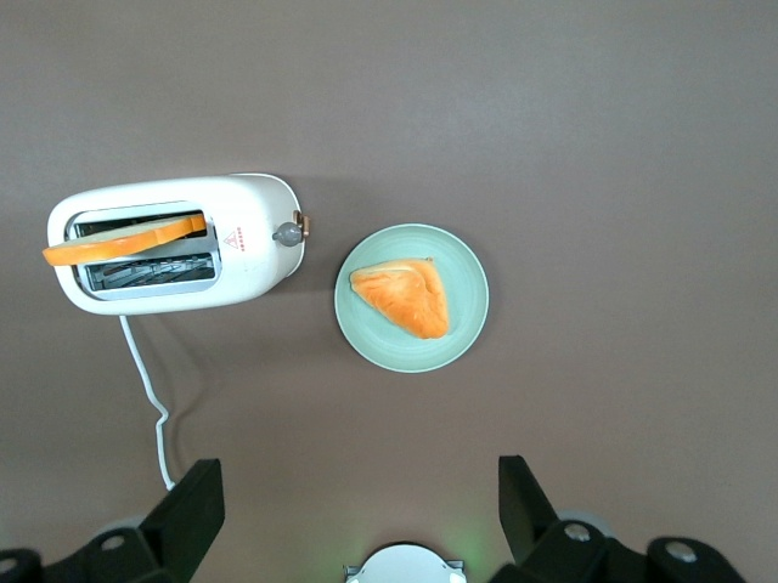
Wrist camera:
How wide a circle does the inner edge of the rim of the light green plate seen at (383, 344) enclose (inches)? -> 7.3 inches
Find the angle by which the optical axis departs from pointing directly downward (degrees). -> 13°
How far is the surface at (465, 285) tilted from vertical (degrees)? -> 77°
